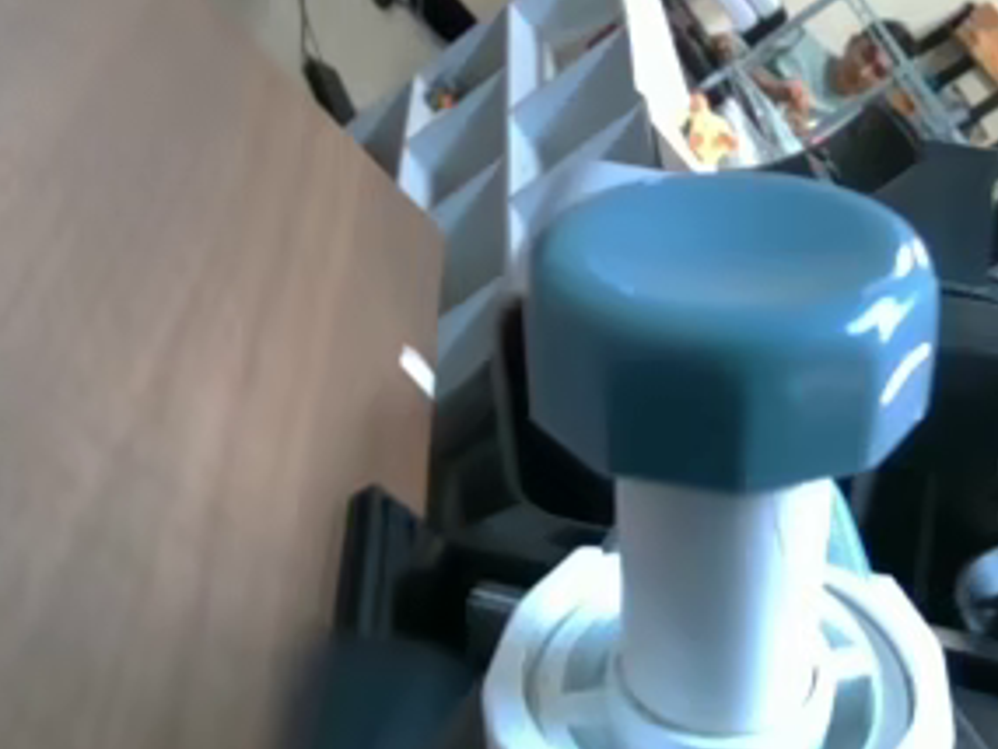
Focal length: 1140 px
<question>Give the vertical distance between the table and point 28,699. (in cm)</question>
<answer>0.0 centimeters.</answer>
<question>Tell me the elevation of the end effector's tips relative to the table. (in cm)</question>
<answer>31.7 centimeters.</answer>
